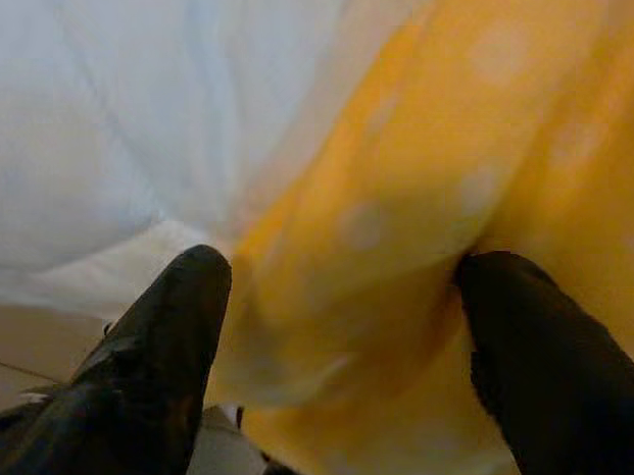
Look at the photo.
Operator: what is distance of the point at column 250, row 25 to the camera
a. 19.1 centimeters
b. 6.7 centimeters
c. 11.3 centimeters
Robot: c.
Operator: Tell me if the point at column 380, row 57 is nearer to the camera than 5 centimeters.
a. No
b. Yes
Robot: a.
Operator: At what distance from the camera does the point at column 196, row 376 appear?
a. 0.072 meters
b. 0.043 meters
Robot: a.
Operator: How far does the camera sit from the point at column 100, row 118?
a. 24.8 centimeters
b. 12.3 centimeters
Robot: b.
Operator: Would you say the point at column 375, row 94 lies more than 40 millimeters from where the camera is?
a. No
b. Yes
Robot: b.
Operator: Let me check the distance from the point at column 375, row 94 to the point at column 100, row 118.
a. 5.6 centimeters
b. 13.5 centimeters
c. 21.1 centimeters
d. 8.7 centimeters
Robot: d.
